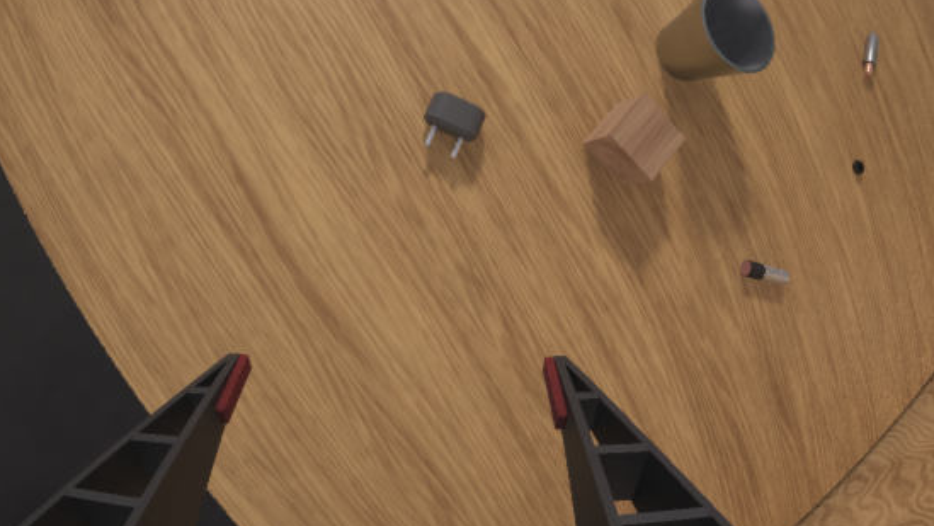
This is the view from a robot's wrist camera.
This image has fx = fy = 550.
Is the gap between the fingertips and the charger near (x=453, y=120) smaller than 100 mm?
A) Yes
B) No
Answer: B)
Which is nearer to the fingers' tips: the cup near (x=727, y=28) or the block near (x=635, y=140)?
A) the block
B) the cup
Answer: A)
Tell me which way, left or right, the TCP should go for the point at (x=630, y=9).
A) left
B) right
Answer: B)
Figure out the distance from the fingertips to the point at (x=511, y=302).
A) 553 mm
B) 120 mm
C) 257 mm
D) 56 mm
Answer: C)
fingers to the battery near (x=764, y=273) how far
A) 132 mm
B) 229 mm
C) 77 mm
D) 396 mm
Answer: D)
